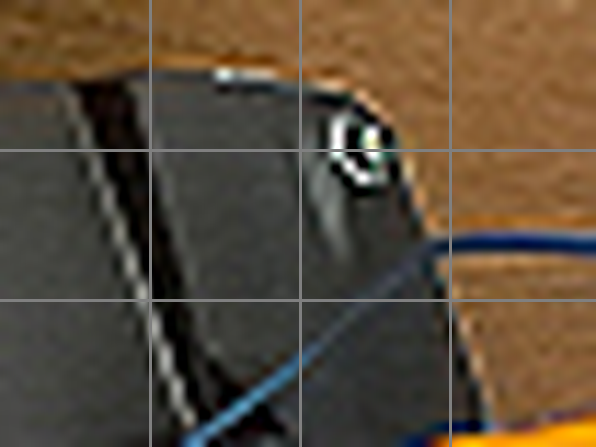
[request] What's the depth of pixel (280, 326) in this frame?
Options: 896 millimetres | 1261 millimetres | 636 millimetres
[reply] 636 millimetres
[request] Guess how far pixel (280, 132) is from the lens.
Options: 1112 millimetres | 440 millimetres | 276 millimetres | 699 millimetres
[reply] 699 millimetres
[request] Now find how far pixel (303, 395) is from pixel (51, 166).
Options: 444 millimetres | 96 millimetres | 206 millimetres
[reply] 206 millimetres
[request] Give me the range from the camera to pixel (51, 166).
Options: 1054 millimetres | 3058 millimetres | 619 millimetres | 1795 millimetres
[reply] 619 millimetres
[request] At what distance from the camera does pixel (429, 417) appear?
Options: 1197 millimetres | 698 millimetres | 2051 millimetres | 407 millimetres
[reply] 698 millimetres
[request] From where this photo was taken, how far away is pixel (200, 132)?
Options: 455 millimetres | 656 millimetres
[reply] 656 millimetres
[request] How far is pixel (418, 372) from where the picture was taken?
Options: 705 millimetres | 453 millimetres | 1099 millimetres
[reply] 705 millimetres
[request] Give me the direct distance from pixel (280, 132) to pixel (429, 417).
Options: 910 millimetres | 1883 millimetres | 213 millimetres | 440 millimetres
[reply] 213 millimetres
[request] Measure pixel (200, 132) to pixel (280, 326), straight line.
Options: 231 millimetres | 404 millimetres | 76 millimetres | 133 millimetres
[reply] 133 millimetres
